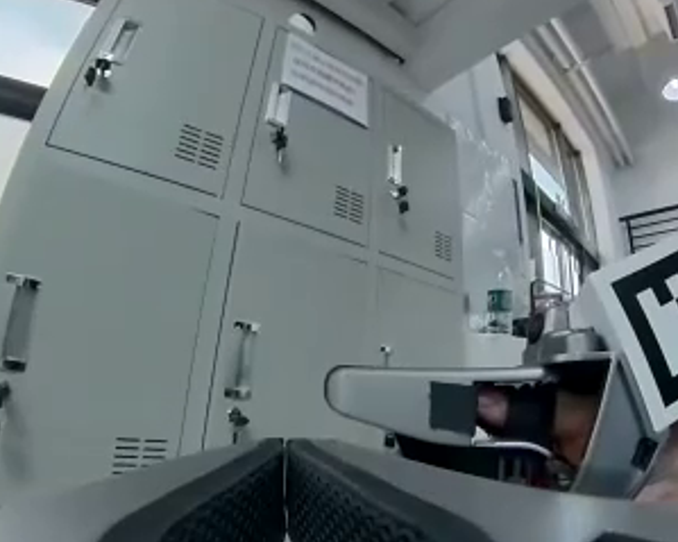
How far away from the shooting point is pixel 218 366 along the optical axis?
0.434 metres

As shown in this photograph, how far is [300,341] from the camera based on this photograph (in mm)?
522

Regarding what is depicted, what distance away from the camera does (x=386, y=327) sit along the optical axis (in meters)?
0.645

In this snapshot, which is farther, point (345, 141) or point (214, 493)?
point (345, 141)

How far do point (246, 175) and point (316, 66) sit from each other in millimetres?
325

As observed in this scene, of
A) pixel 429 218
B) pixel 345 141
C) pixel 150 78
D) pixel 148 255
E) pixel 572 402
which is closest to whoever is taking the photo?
pixel 572 402

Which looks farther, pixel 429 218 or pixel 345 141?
pixel 429 218

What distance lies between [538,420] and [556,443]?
1.3cm

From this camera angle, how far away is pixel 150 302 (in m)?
0.388

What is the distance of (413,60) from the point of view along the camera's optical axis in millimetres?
1663

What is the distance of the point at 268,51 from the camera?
22.88 inches

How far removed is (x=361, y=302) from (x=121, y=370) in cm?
40.6

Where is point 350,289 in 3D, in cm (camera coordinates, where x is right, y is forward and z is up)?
(2.0, 60.5, -3.2)

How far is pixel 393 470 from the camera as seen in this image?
3.47 inches

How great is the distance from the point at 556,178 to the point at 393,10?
152.44 inches

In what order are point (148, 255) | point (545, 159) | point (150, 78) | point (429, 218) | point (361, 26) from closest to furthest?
point (148, 255) < point (150, 78) < point (429, 218) < point (361, 26) < point (545, 159)

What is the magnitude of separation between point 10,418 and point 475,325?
929 millimetres

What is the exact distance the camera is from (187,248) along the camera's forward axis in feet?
1.417

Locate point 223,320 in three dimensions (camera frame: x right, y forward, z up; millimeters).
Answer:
(-158, 450, -70)

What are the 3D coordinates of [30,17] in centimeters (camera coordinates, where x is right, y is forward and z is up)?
(-118.0, 83.9, 105.1)

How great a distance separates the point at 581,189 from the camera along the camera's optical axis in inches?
204.03

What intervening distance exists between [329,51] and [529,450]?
2.611 ft

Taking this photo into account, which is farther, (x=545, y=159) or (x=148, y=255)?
(x=545, y=159)
